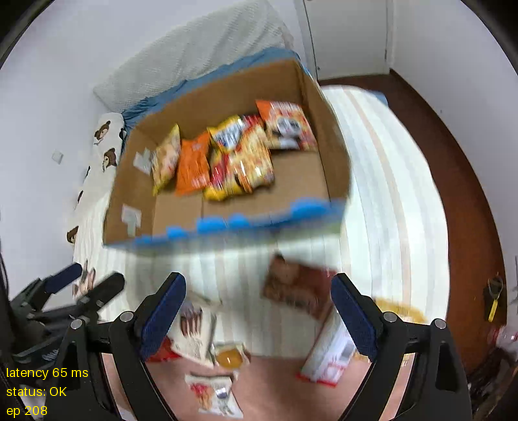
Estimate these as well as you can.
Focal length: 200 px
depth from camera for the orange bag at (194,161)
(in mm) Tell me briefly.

Close to 353 mm.

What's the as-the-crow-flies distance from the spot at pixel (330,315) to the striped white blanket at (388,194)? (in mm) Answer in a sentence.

They're about 195 mm apart.

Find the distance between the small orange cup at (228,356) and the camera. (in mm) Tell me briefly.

Somewhere near 262 mm.

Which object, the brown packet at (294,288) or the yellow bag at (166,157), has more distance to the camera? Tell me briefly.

The yellow bag, I'd say.

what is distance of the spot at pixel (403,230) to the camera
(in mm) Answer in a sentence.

The camera is 235 mm from the spot at pixel (403,230).

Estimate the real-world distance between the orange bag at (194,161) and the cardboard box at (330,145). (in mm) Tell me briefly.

Looks like 254 mm.

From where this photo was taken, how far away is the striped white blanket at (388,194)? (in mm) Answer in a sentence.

It's 251 mm away.

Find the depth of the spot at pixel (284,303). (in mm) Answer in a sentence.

It's about 260 mm away.

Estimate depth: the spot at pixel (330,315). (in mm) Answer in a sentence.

I'd say 239 mm.

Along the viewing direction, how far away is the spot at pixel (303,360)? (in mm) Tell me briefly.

234 mm.

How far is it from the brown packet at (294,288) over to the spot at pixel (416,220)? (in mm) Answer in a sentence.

That's roughly 210 mm.

